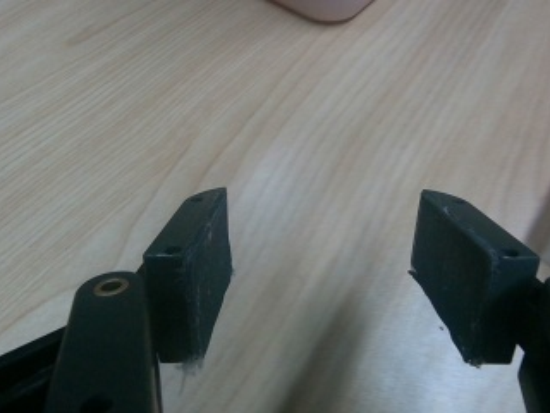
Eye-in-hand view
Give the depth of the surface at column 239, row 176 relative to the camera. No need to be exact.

15 cm from the camera.

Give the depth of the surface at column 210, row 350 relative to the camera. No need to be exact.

12 cm from the camera.

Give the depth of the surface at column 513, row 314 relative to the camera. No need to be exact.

7 cm from the camera.

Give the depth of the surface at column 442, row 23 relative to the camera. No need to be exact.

20 cm from the camera.

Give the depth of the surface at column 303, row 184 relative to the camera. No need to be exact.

15 cm from the camera.

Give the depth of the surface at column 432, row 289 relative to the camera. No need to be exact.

9 cm from the camera.

